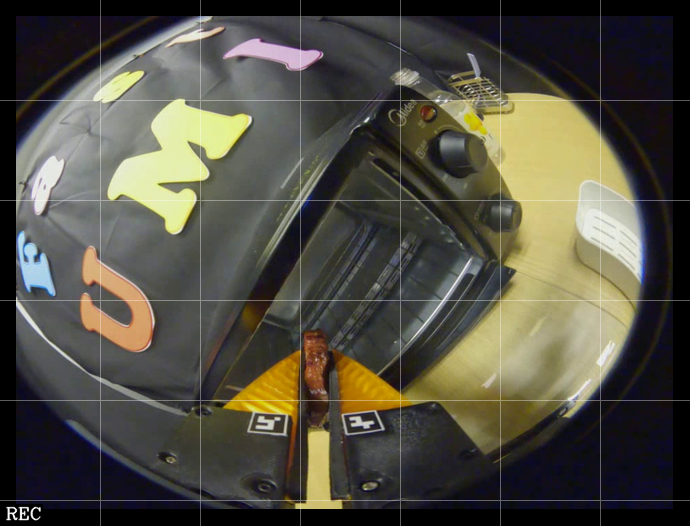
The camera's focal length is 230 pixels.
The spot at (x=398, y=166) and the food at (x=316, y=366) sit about 13.3 cm from each other.
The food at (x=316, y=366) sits 10.3 cm from the camera.
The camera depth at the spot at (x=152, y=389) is 43.0 cm.
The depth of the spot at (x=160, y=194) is 35.0 cm.
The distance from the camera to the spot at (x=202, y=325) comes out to 45.3 cm.
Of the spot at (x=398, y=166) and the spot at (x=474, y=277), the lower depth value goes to the spot at (x=398, y=166).
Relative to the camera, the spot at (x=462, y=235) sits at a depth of 15.3 cm.
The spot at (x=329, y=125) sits 43.3 cm from the camera.
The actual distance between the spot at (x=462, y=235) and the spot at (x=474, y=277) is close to 5.1 cm.
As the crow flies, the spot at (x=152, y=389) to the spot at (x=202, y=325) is 48.7 cm.
